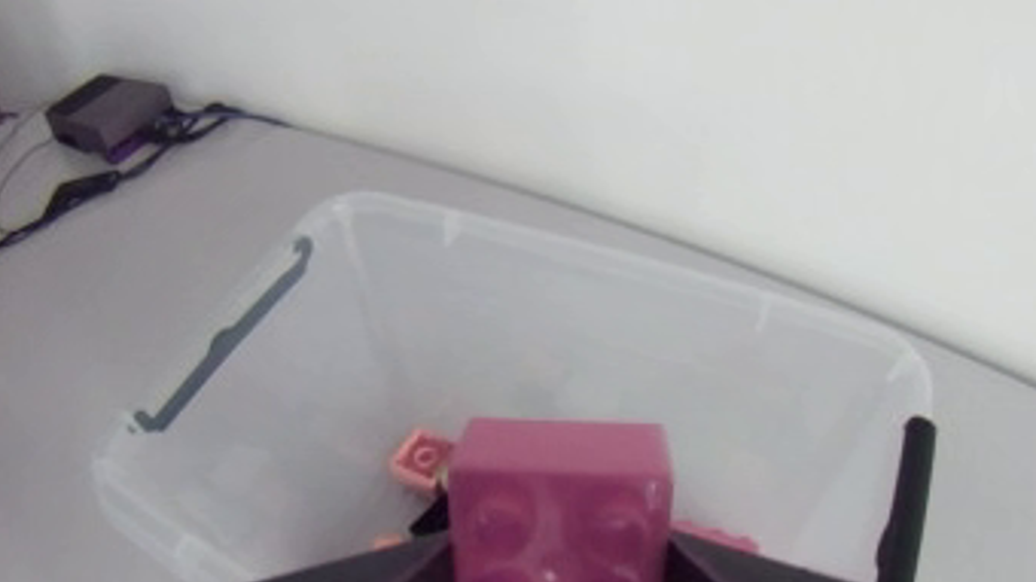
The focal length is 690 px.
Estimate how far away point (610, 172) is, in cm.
56.1
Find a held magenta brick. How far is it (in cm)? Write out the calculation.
Pixel: (568, 510)
Endpoints: (452, 536), (668, 536)
Span in pixels = 668 - 452 = 216 px
Actual span ≈ 3.1 cm
Distance from the camera = focal length * actual span / span in pixels = 690 * 3.1 / 216 = 9.9 cm
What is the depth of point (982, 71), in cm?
34.0
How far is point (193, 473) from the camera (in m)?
0.271
